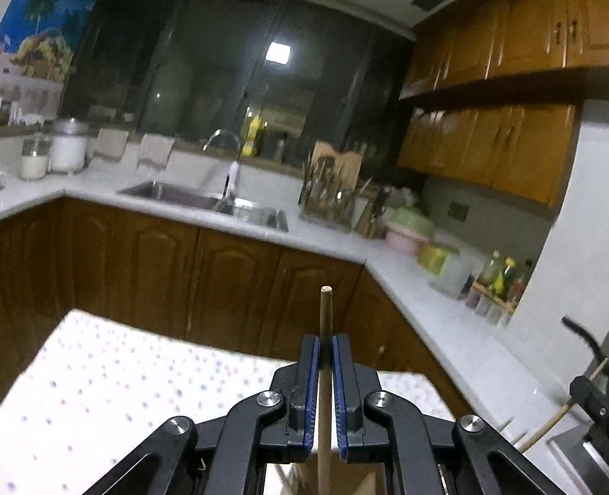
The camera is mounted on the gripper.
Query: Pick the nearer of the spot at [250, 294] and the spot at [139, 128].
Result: The spot at [250, 294]
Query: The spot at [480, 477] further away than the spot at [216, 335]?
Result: No
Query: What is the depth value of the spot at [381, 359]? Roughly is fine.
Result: 0.9 metres
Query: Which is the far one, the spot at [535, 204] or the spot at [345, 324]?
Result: The spot at [345, 324]
